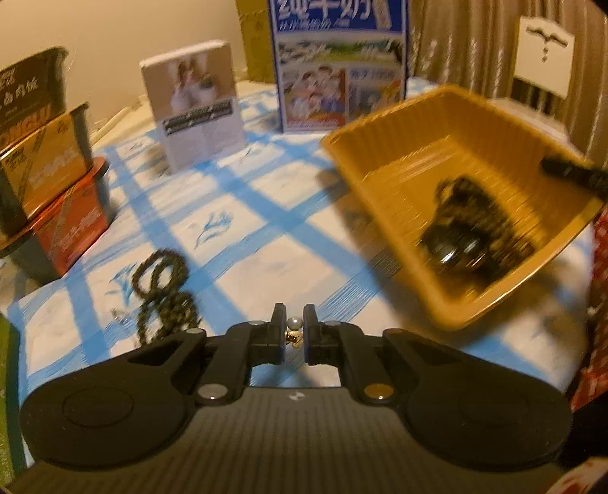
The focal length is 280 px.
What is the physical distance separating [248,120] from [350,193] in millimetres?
349

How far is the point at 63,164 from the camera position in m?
0.237

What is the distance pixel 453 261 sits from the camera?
0.659 feet

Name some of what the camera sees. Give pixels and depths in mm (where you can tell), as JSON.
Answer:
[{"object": "blue-and-white checked tablecloth", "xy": [243, 262], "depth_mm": 260}, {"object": "small white cardboard box", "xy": [193, 103], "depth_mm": 359}, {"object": "small pearl-and-gold earring", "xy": [293, 329]}]

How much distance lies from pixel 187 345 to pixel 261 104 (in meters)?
0.680

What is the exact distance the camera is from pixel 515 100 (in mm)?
1020

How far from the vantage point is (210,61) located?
0.333 metres

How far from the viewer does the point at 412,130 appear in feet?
1.080

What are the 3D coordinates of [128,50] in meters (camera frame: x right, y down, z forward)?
(-0.658, -0.750, 0.777)

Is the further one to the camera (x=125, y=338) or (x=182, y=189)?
(x=182, y=189)

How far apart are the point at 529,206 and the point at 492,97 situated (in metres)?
1.538

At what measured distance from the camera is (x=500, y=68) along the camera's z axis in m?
1.044

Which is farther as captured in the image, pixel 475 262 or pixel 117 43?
pixel 117 43

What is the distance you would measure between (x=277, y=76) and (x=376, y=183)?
25.3cm

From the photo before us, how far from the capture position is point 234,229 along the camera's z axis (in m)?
0.296

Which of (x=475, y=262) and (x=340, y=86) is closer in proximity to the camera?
(x=475, y=262)

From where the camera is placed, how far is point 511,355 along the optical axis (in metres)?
0.155

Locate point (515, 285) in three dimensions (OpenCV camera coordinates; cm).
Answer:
(13.6, 2.7, 13.4)
